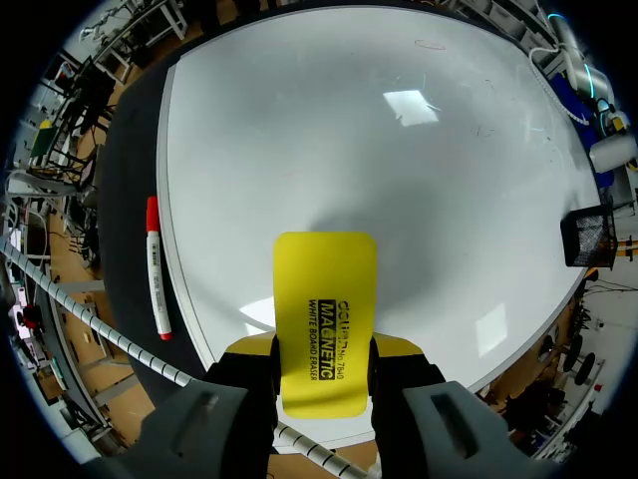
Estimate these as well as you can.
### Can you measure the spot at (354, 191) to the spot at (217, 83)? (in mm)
Roughly 213 mm

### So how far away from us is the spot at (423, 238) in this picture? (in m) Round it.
Roughly 0.16 m

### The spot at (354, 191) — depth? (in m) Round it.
Roughly 0.16 m

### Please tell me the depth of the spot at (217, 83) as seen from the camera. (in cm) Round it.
Roughly 17 cm

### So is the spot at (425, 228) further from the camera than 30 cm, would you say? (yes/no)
No

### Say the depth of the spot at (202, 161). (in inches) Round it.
Roughly 6 in

